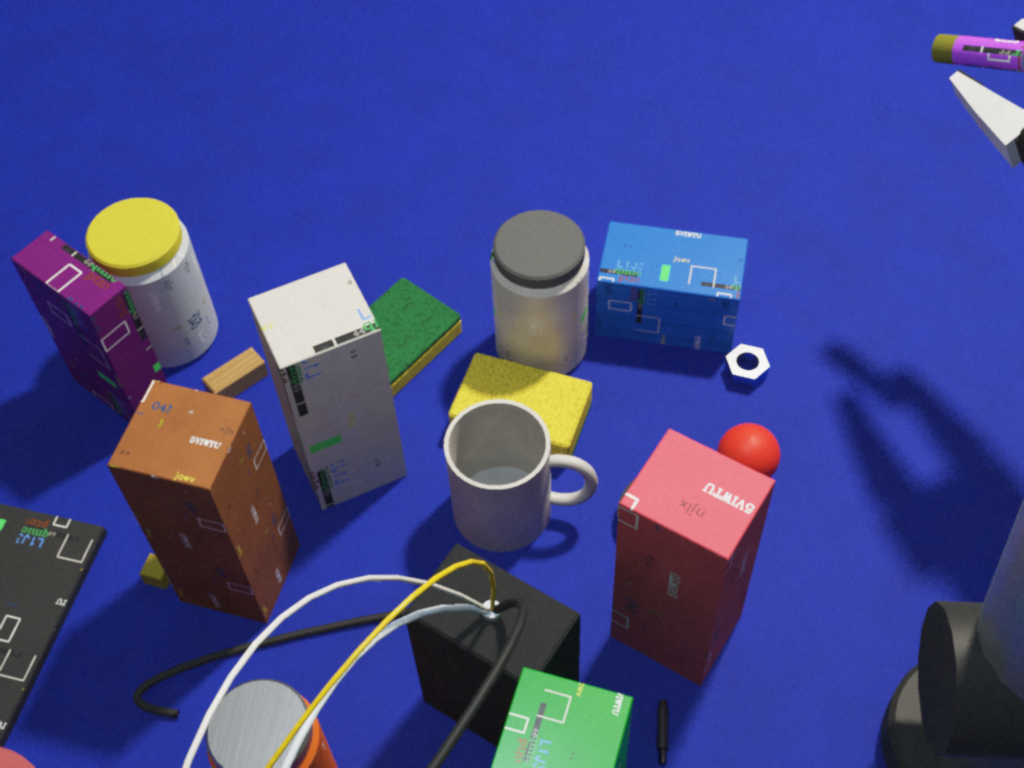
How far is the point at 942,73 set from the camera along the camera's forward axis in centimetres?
134.9

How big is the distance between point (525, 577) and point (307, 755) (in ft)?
0.829

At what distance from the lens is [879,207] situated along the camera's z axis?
1248 mm

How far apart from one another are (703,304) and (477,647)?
0.399m

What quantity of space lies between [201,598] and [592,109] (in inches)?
24.77

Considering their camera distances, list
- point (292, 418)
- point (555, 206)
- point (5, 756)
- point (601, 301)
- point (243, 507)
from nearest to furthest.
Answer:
1. point (5, 756)
2. point (243, 507)
3. point (292, 418)
4. point (601, 301)
5. point (555, 206)

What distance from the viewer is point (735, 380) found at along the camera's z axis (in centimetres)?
113.1

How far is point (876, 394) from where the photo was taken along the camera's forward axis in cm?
112.8

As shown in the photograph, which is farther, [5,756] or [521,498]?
[521,498]

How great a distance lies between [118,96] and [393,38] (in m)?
0.291

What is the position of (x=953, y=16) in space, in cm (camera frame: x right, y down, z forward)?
(46.4, -38.7, 139.8)

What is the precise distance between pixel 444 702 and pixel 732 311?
0.402 m

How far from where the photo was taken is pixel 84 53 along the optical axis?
1.408 meters

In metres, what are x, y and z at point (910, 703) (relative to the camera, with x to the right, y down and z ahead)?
(0.280, 0.225, 0.935)

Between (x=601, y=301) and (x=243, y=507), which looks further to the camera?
(x=601, y=301)

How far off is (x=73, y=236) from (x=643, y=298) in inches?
21.63

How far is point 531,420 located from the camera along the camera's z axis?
3.340 feet

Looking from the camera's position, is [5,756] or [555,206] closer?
[5,756]

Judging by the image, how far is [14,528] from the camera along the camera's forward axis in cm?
106.7

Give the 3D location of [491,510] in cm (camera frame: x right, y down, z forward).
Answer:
(-1.5, 9.5, 99.9)

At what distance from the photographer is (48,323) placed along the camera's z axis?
3.568 ft

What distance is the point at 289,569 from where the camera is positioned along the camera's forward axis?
3.440 feet

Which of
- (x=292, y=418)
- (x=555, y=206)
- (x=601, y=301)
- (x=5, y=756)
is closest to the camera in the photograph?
(x=5, y=756)
